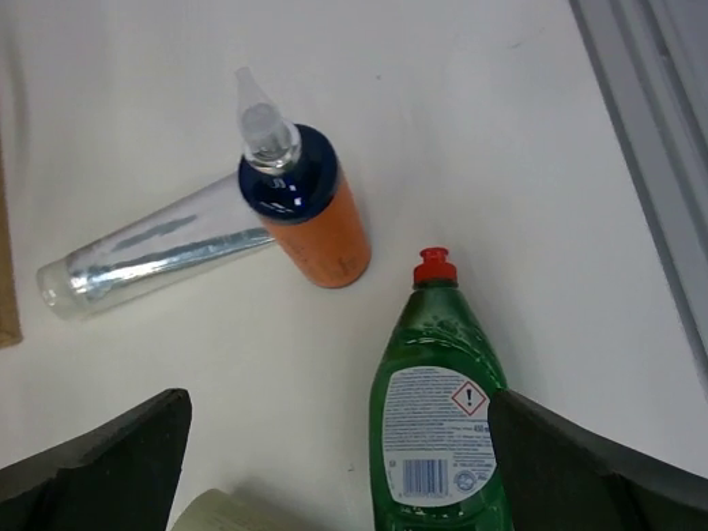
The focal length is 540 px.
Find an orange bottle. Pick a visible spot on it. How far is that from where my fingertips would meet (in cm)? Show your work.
Where the fingertips would meet: pixel (336, 402), depth ≈ 14.9 cm
Orange bottle: pixel (293, 184), depth ≈ 26.7 cm
Forward = object depth − fingertip depth = 26.7 − 14.9 = 11.8 cm
Right of the fingertips ≈ -2.3 cm
Down from the fingertips ≈ -9.3 cm
Total distance = √(forward² + right² + down²) = √(11.8² + (-2.3)² + (-9.3)²) = 15.2 cm
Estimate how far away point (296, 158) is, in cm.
25.8
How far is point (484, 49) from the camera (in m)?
0.427
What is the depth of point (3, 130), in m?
0.496
